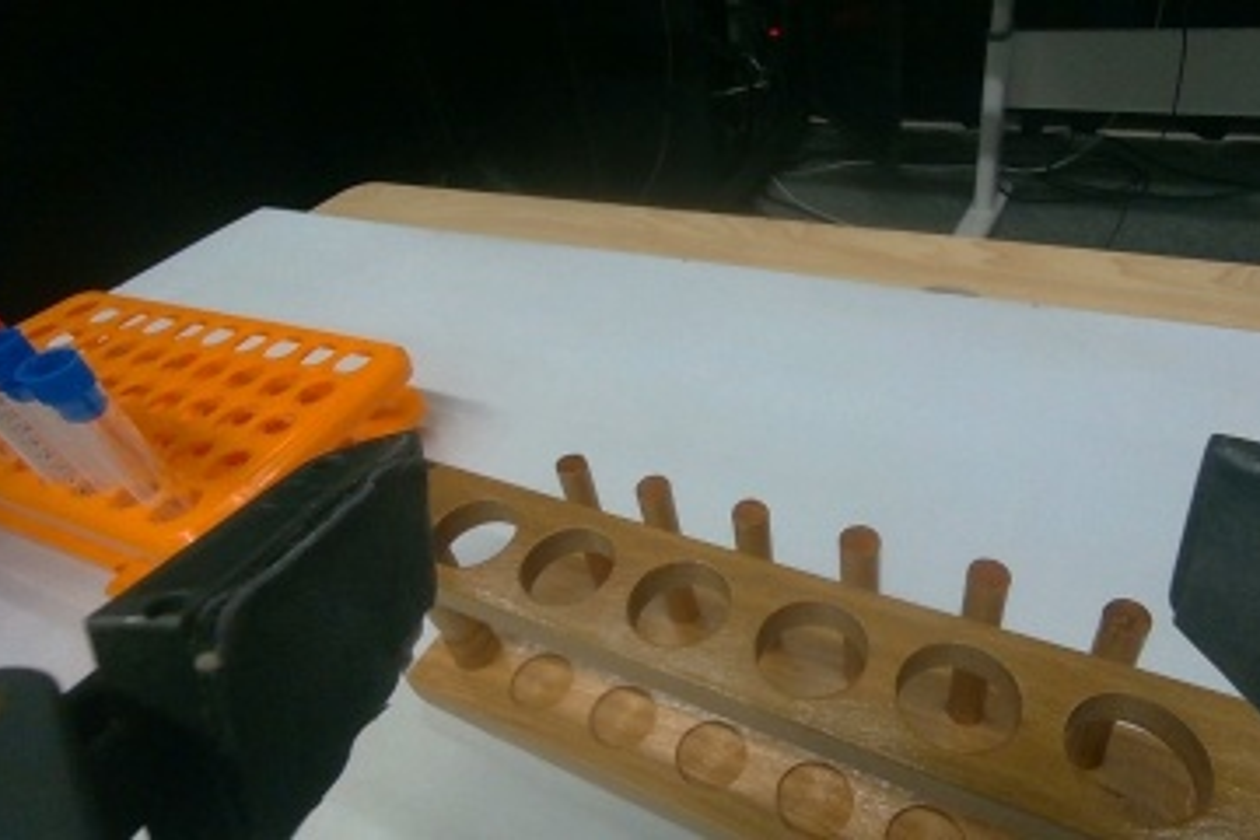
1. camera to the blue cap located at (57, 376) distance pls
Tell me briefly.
Close to 0.224 m.
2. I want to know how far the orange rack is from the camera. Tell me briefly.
About 0.322 m.
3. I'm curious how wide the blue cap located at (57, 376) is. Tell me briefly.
0.016 m
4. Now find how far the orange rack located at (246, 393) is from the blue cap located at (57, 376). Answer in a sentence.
The distance is about 0.098 m.
